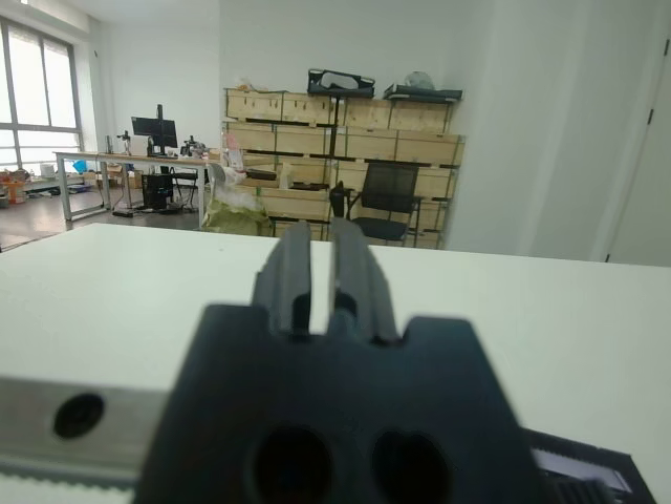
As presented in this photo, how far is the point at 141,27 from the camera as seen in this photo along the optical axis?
3547mm

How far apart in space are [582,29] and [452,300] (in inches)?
99.14

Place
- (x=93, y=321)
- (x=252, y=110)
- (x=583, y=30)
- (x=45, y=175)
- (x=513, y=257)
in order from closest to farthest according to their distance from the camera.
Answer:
(x=93, y=321) < (x=513, y=257) < (x=583, y=30) < (x=252, y=110) < (x=45, y=175)

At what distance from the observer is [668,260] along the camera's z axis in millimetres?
1593

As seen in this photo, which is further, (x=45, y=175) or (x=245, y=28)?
(x=45, y=175)

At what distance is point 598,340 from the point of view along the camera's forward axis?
335mm

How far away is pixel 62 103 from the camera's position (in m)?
4.049

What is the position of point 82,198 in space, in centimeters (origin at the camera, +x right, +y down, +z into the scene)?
(-268.7, -62.4, 347.3)

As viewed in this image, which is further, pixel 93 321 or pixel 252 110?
pixel 252 110

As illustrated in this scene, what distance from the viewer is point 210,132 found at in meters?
3.747

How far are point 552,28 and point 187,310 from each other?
2712 millimetres

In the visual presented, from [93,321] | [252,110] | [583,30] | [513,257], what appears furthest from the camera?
[252,110]

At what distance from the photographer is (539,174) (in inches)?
83.05

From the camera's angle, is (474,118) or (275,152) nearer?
(474,118)

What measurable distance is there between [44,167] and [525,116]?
203.22 inches

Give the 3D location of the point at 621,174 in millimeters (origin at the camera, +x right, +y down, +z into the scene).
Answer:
(1919, -506, 1922)

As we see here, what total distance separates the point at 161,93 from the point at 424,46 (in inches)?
118.62

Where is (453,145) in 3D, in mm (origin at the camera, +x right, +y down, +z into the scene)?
(1050, -856, 2432)

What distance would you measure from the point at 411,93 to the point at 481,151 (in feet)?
2.350

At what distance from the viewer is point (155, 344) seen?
283mm

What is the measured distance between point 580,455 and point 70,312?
44.4 cm

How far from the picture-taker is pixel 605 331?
358mm

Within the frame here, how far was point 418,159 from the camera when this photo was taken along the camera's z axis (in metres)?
2.498
